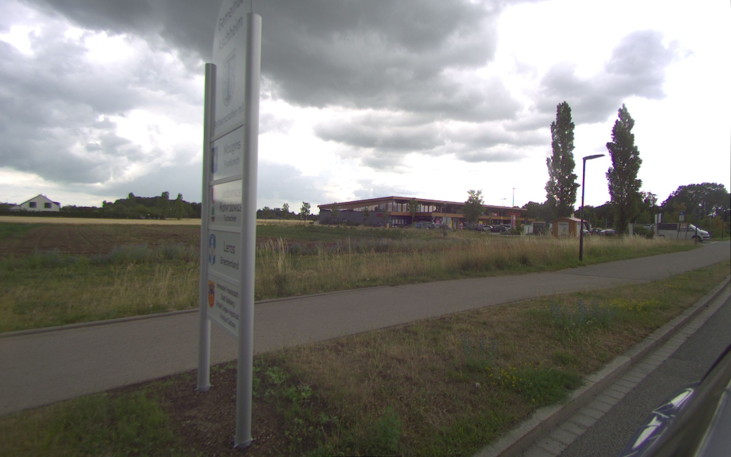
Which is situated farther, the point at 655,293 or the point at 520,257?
the point at 520,257

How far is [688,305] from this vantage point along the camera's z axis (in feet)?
21.6

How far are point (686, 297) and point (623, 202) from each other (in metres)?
44.8

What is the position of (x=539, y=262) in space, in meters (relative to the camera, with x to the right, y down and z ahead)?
(6.20, 1.29, 13.11)

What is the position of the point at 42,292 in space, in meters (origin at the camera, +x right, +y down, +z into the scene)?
(-6.76, 1.39, 8.03)

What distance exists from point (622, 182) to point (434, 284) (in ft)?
151

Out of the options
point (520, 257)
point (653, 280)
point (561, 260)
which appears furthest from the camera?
point (561, 260)

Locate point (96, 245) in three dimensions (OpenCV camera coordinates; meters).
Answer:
(-16.66, 1.27, 23.88)

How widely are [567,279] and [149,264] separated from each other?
13906 mm

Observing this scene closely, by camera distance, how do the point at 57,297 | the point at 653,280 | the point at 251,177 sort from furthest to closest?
the point at 653,280 > the point at 57,297 > the point at 251,177

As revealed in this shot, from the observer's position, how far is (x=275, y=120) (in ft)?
8.02

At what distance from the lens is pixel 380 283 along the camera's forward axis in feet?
28.4

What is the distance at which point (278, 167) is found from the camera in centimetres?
240

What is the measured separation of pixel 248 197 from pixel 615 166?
5387cm

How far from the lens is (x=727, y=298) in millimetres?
7801

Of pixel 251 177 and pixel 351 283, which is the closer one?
pixel 251 177

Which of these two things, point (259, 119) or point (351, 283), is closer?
point (259, 119)

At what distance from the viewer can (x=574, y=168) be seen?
167 feet

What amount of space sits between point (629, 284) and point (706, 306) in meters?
1.76

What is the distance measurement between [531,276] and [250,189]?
32.9 ft

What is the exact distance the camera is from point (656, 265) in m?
13.8

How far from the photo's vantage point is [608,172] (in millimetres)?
45416

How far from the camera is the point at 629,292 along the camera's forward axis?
754cm
